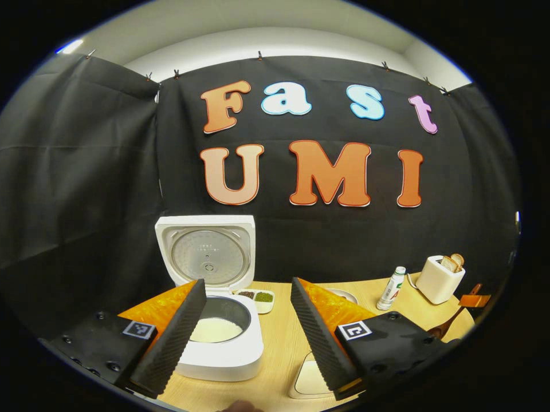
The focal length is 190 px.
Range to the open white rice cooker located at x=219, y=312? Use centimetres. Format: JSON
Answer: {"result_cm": 44.3}
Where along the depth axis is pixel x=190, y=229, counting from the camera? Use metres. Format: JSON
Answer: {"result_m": 0.379}
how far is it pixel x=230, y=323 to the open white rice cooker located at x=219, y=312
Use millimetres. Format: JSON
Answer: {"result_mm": 54}
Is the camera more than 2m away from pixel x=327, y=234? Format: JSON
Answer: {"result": false}
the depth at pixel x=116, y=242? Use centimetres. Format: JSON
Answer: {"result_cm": 57.2}
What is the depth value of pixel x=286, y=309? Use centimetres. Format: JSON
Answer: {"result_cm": 57.3}
